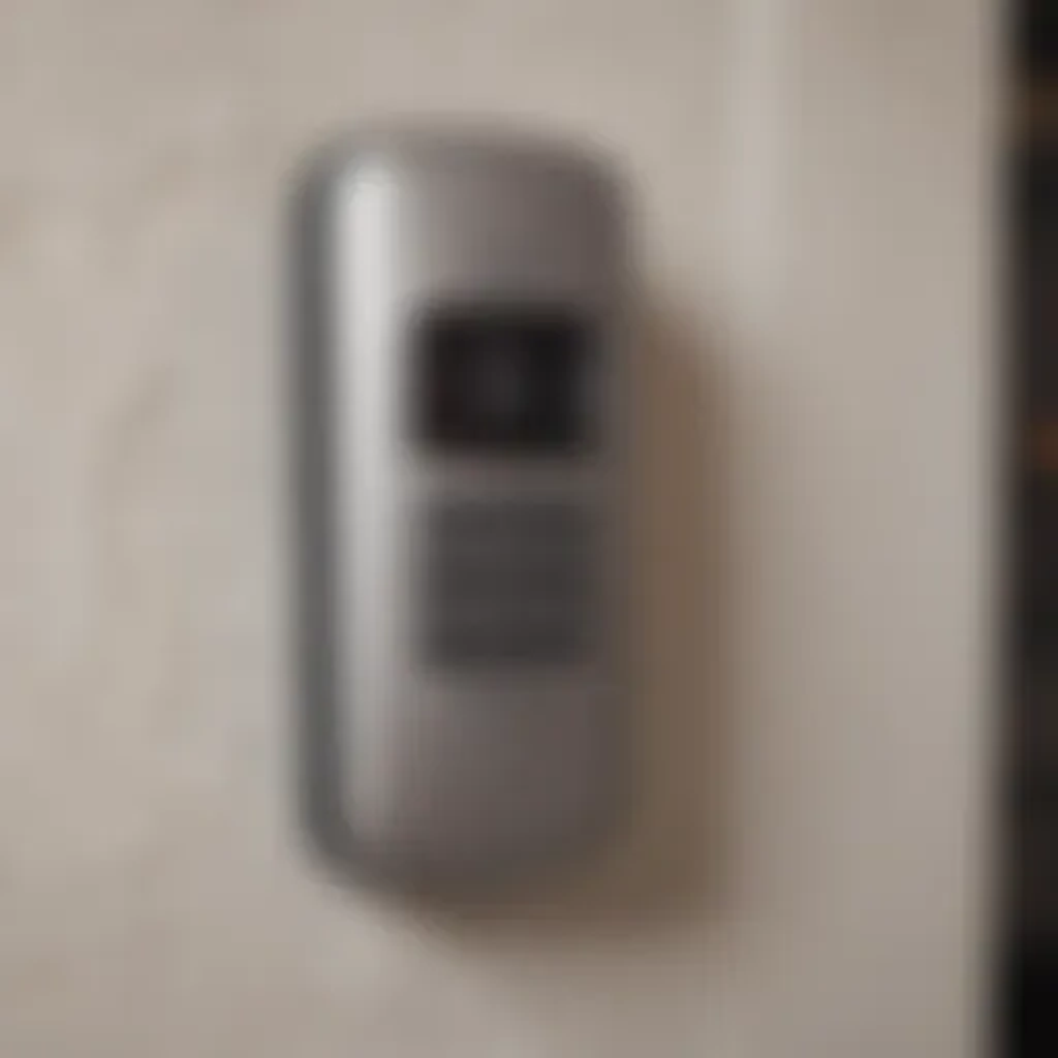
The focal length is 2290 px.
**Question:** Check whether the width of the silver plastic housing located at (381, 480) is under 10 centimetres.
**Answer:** yes

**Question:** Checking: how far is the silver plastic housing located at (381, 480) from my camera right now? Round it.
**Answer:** 45 centimetres.

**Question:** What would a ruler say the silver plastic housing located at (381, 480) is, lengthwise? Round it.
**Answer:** About 14 centimetres.

